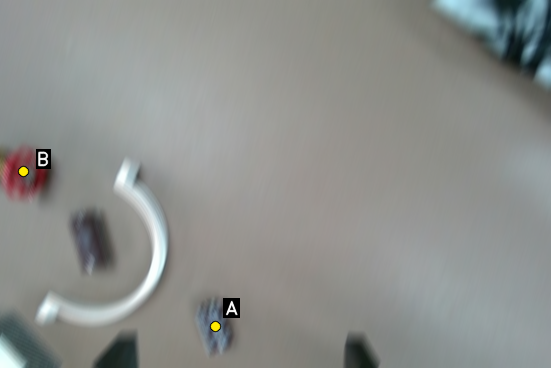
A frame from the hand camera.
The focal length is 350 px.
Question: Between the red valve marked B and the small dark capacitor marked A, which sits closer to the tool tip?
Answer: the small dark capacitor

